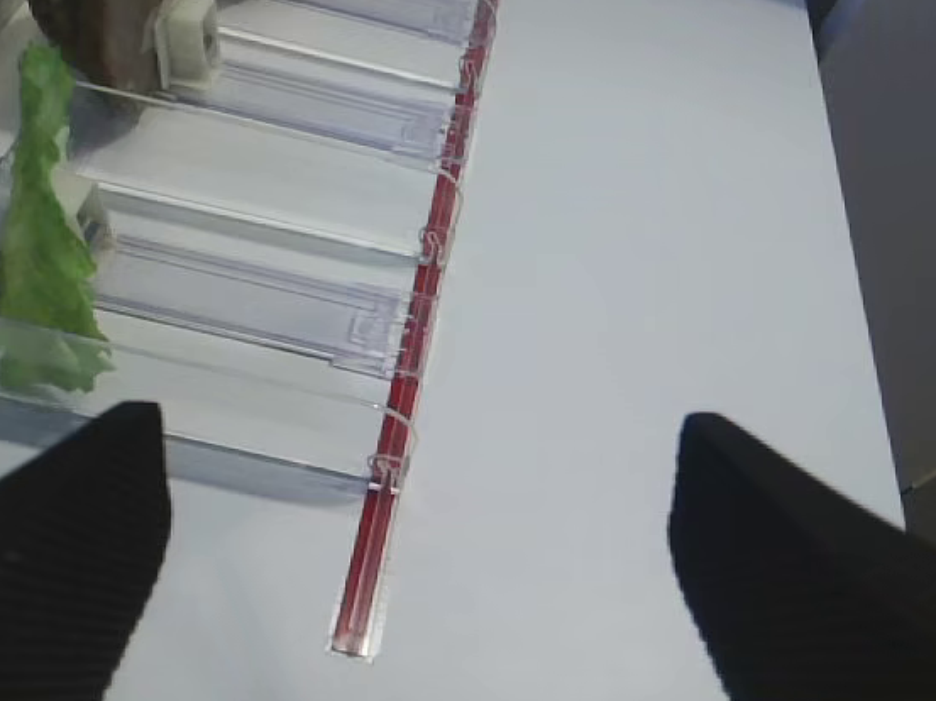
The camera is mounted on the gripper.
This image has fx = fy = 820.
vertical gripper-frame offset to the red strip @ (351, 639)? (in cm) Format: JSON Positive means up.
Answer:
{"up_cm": -13.7}
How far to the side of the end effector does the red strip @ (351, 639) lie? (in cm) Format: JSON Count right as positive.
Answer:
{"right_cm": -2.5}
